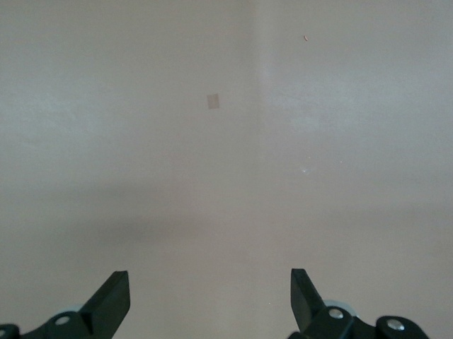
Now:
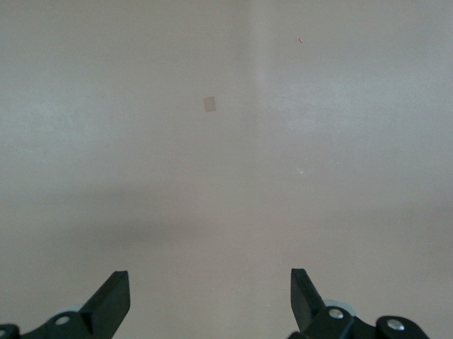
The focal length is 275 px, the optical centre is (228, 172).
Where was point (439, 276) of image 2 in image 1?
[441, 276]
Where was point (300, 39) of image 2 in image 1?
[305, 36]
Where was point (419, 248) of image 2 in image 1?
[421, 247]
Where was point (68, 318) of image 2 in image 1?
on the gripper
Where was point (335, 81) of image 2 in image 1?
[339, 79]
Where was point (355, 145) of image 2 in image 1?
[359, 144]
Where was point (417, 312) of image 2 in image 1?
[418, 311]
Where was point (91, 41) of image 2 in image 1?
[95, 36]
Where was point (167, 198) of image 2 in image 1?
[169, 195]
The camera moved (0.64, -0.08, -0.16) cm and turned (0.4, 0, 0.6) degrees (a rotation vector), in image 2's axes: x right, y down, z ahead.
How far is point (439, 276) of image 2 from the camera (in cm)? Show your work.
In image 1: (441, 276)
Lens distortion: small
Without the rotation = (441, 276) rotated by (-0.4, 0, -0.6) degrees = (443, 276)
Disparity in x = 443 - 439 = 4 px, too small to triangulate
Estimated depth: about 63.5 cm
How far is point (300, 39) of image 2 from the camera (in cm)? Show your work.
In image 1: (305, 36)
Lens distortion: small
Without the rotation = (305, 36) rotated by (-0.4, 0, -0.6) degrees = (303, 38)
Disparity in x = 303 - 300 = 3 px, too small to triangulate
Estimated depth: about 57.0 cm
